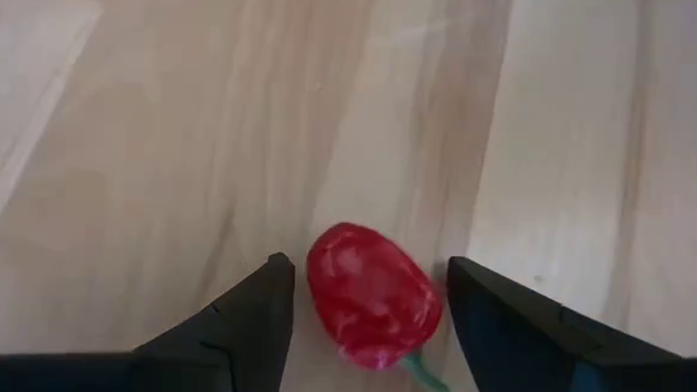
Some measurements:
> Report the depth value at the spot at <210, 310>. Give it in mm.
69 mm
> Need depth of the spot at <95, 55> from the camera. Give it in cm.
12.6 cm
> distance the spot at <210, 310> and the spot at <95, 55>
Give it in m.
0.105 m
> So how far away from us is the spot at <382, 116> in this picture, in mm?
120 mm
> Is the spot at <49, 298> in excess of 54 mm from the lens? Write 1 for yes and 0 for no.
1
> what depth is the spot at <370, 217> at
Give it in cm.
11.1 cm
